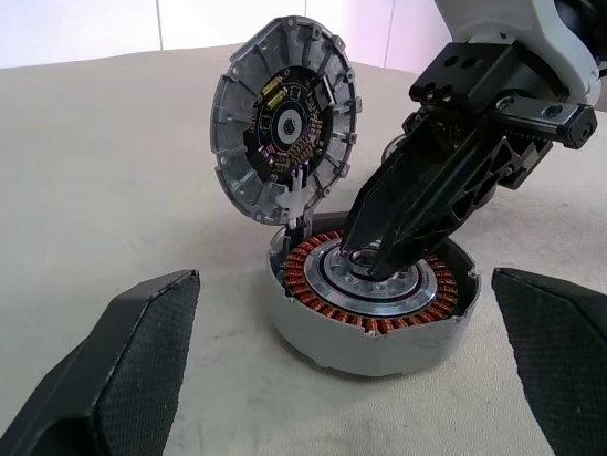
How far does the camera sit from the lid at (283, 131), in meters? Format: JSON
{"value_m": 0.173}

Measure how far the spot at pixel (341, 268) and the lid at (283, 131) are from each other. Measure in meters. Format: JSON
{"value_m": 0.059}

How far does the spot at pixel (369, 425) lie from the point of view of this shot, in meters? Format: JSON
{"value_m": 0.136}

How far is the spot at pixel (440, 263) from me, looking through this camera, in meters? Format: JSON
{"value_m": 0.182}

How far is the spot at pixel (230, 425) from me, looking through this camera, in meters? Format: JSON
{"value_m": 0.134}

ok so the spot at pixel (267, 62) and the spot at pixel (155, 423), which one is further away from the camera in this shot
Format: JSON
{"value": "spot at pixel (267, 62)"}

